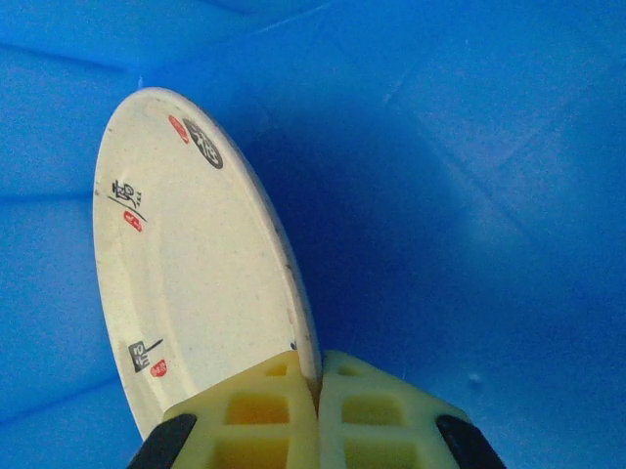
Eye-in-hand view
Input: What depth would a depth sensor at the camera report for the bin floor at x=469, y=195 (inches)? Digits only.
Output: 4
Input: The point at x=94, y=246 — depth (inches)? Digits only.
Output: 7
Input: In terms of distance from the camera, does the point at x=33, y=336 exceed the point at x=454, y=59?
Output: Yes
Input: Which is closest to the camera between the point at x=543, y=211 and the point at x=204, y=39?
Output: point at x=543, y=211
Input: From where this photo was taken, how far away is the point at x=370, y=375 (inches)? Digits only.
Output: 3
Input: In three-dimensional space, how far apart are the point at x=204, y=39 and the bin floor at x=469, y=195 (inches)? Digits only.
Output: 4
